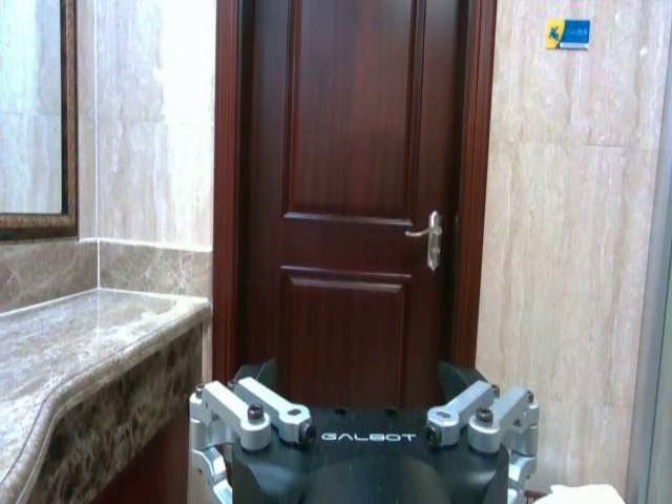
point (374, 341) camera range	43.6 in
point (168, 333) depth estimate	30.5 in
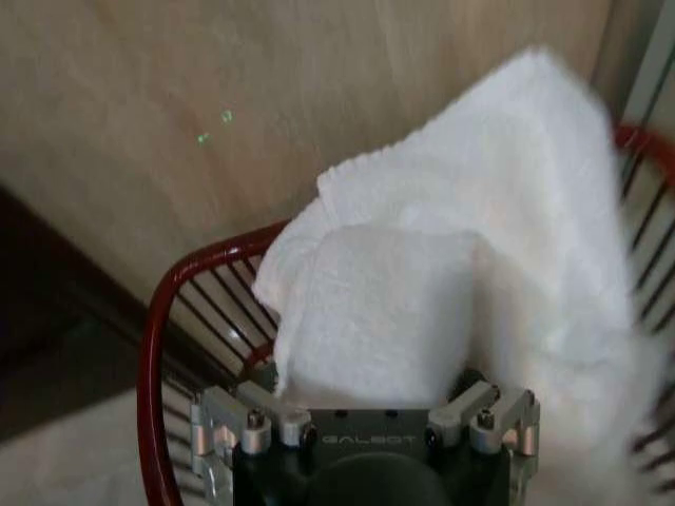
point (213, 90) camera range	9.5 in
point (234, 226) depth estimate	12.7 in
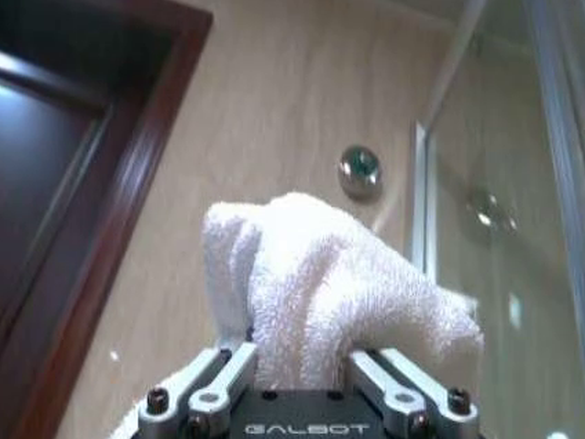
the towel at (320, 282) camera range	7.6 in
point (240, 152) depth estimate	36.9 in
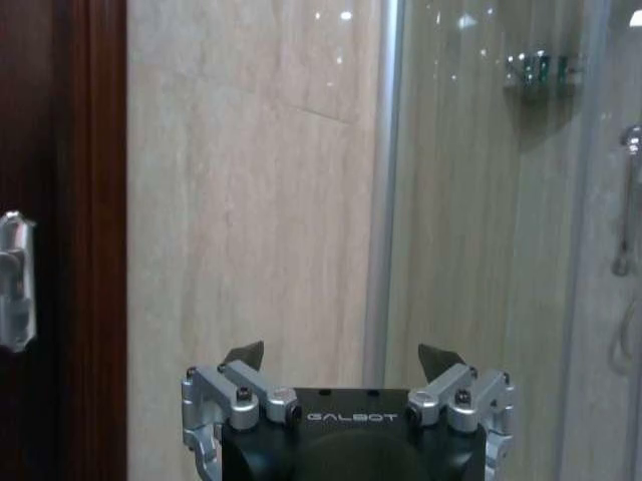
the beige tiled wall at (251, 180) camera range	21.7 in
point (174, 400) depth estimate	19.4 in
